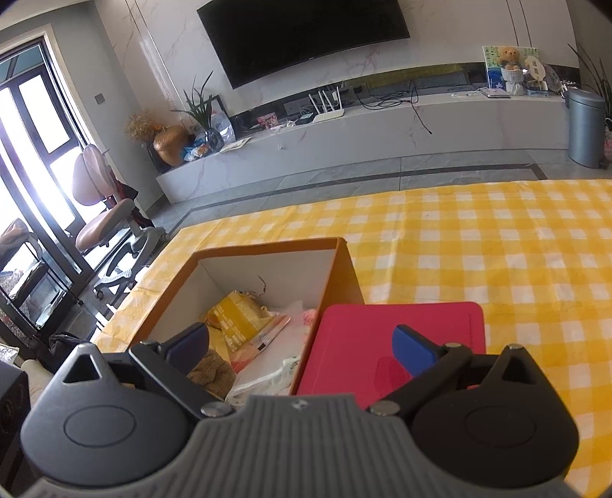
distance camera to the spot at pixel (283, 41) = 1.28 metres
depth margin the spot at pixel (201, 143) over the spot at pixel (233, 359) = 1.62 metres
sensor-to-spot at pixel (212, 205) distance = 1.85 metres
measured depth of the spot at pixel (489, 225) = 0.34 metres
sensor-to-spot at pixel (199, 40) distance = 1.42 metres
